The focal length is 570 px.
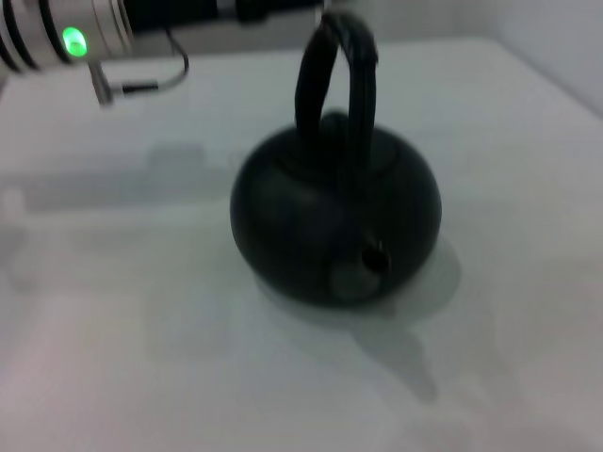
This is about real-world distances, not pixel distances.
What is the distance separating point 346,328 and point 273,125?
0.899 feet

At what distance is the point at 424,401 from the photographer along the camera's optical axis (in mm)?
306

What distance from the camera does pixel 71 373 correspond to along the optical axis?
0.324 m

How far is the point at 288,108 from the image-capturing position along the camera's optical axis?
23.31 inches

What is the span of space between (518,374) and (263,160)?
0.616ft

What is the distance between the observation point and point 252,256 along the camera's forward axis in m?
0.339

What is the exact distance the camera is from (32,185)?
18.86 inches

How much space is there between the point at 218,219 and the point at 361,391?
185 mm

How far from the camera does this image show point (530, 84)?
61.4 centimetres

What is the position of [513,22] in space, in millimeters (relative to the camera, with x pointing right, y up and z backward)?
(230, 231, -646)

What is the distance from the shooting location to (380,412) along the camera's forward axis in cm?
30.0

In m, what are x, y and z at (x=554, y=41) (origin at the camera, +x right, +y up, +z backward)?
(0.250, 0.188, -0.584)

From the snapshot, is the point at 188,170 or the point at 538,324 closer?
the point at 538,324

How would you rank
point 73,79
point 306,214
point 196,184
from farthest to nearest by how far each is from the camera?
point 73,79 > point 196,184 > point 306,214

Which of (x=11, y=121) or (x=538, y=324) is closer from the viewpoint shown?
(x=538, y=324)

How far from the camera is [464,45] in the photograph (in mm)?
711

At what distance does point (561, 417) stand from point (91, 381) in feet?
0.825

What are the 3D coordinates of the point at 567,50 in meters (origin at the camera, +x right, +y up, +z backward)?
(0.256, 0.174, -0.567)

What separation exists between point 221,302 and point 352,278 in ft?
0.368

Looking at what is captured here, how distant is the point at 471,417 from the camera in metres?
0.298

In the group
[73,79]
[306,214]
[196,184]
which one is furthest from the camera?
[73,79]

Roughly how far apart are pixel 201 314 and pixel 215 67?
410 mm

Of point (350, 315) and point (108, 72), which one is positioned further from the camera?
point (108, 72)
